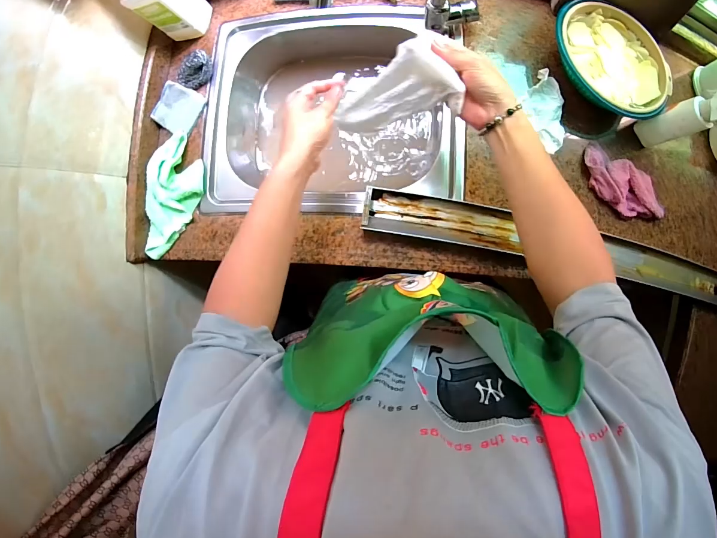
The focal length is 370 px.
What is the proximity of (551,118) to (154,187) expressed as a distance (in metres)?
0.691

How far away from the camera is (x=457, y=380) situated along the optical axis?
262mm

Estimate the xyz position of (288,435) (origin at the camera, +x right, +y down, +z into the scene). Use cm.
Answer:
(-4.5, 10.6, 21.4)

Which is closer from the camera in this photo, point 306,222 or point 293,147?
point 293,147

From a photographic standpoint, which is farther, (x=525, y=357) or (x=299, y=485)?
(x=525, y=357)

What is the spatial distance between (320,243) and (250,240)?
0.222m

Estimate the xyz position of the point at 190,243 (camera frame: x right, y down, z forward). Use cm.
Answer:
(-30.3, -5.1, 61.5)

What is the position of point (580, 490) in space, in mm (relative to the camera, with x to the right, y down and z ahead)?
(119, 113, 141)

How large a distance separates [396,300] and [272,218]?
169mm

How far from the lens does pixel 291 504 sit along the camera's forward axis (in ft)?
0.517

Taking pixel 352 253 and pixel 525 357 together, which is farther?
pixel 352 253

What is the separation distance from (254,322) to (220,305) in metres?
0.041

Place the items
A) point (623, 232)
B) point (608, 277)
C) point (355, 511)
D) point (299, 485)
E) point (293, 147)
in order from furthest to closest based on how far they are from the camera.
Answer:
point (623, 232), point (293, 147), point (608, 277), point (299, 485), point (355, 511)

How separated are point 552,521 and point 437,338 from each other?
0.201 metres

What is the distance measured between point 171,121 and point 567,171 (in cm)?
70.5

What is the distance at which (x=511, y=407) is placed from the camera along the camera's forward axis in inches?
8.31

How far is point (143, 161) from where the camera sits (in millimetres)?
574

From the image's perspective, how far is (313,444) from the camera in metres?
0.196

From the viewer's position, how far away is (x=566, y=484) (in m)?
0.145

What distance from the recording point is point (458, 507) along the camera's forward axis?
14.3 cm

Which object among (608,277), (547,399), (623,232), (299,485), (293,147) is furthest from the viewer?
(623,232)

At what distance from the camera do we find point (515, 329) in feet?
0.921

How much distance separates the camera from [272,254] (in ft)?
1.251
